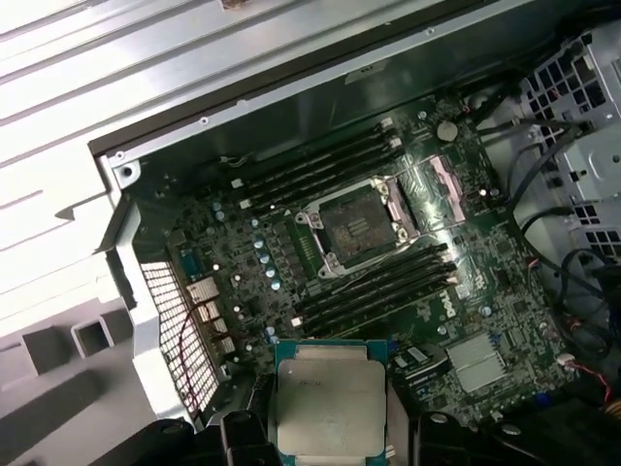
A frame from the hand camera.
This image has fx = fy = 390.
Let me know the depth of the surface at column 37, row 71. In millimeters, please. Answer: 377
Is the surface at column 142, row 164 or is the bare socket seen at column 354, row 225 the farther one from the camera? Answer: bare socket seen at column 354, row 225
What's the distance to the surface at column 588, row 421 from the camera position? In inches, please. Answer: 11.9
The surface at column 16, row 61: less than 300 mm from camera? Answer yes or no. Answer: no
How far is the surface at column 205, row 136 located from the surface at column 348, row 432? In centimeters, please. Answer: 17.3
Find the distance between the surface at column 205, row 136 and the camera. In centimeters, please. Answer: 22.5
